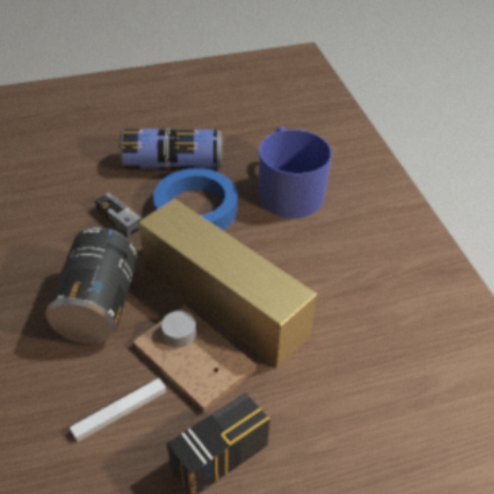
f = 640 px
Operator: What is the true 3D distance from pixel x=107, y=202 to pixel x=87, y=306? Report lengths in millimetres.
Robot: 216 mm
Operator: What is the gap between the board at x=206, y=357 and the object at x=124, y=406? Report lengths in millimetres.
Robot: 9 mm
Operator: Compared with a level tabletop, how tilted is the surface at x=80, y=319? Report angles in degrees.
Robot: 90 deg
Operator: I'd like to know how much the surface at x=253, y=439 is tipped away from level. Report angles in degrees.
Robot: 89 deg
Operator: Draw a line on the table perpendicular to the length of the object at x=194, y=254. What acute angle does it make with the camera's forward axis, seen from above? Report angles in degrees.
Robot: 43 deg
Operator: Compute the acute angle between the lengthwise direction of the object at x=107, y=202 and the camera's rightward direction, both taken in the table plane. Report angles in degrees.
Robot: 45 deg
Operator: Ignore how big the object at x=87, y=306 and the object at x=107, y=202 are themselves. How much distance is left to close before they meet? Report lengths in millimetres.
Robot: 59 mm
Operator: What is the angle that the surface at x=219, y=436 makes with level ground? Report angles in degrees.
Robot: 0 deg
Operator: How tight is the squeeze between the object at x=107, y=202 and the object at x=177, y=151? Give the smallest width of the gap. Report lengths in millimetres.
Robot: 55 mm
